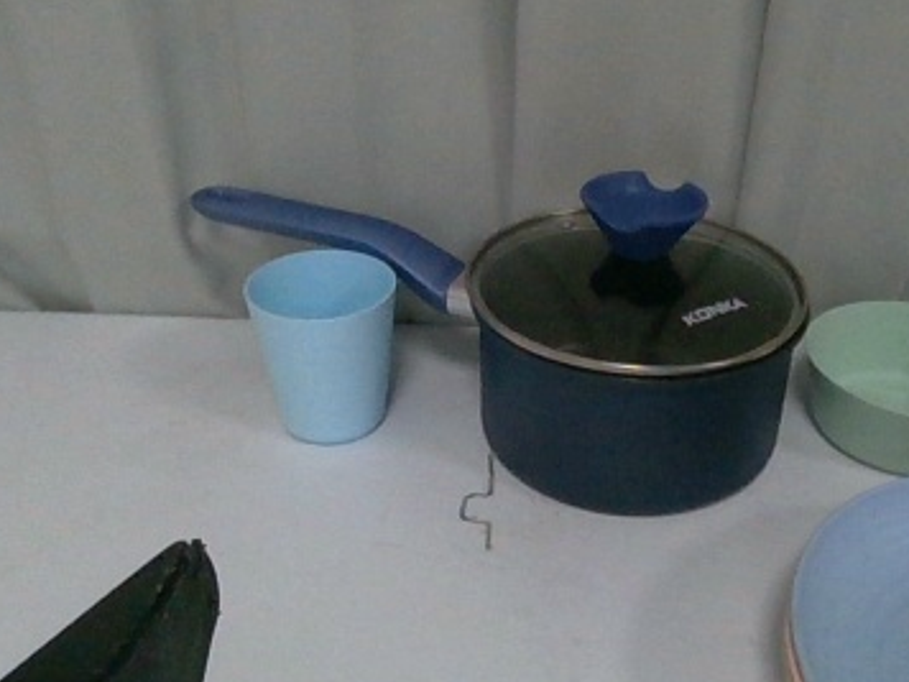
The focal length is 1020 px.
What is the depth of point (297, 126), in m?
0.556
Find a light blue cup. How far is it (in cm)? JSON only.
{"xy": [317, 392], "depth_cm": 52.1}
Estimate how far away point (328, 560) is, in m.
0.471
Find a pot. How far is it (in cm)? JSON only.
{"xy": [703, 307], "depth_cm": 48.4}
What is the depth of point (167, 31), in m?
0.535
